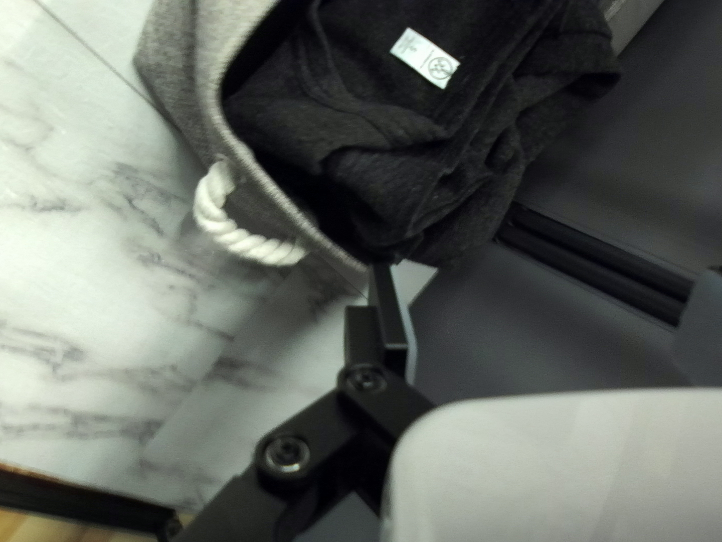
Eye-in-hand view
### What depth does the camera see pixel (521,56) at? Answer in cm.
32.4 centimetres

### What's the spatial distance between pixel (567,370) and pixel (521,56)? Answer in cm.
27.9 centimetres

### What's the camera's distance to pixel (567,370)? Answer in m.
0.480 metres

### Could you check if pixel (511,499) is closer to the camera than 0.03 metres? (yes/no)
no

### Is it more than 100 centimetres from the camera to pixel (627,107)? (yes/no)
no

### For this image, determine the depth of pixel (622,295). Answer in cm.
48.2 centimetres

